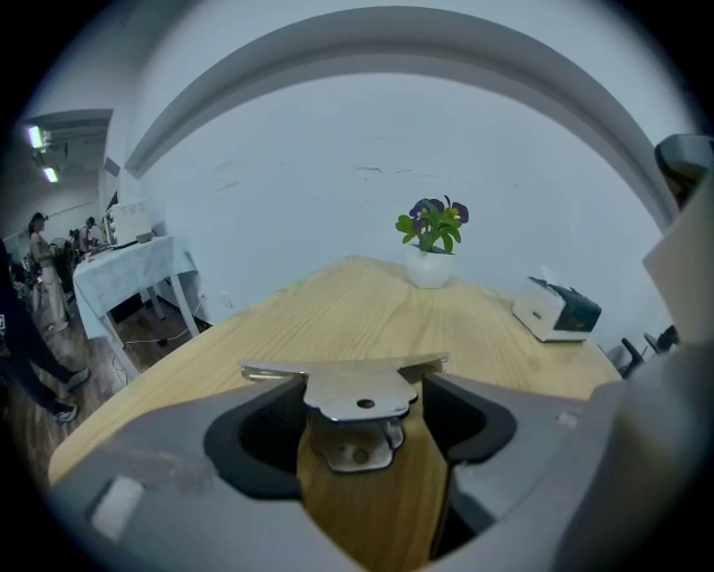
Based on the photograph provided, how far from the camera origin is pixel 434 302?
25.1cm

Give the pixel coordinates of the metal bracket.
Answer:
(356, 393)

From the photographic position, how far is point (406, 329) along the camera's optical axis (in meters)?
0.19

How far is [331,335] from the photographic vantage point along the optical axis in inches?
6.62

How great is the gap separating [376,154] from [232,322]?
52.7 cm

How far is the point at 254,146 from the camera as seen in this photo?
45.5 cm

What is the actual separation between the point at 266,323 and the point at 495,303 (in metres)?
0.37

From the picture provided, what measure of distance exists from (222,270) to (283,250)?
464mm

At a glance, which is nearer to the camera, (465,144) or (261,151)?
(465,144)

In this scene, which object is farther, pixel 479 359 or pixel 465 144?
pixel 465 144

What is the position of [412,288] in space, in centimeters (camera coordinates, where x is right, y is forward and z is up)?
(9.0, 28.6, -0.1)

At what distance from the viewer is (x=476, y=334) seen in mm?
184

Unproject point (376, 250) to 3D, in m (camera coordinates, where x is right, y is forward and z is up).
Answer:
(0.051, 0.535, 0.121)

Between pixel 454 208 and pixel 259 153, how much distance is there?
677mm

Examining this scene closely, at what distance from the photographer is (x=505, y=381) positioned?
0.12m

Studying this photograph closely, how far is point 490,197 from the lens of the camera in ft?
1.25

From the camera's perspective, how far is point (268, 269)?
2.202 ft

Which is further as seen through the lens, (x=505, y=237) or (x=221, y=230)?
(x=221, y=230)
